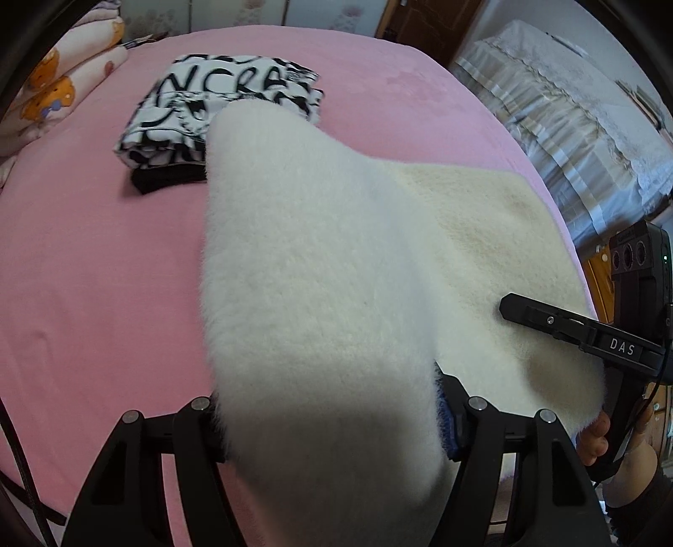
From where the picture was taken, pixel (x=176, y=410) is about 0.215 m away.
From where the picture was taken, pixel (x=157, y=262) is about 0.277 m away.
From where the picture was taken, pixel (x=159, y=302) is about 0.258 m away.
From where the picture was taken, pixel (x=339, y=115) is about 0.474 m away.
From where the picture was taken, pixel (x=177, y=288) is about 0.271 m away.
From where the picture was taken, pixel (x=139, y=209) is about 0.301 m away.
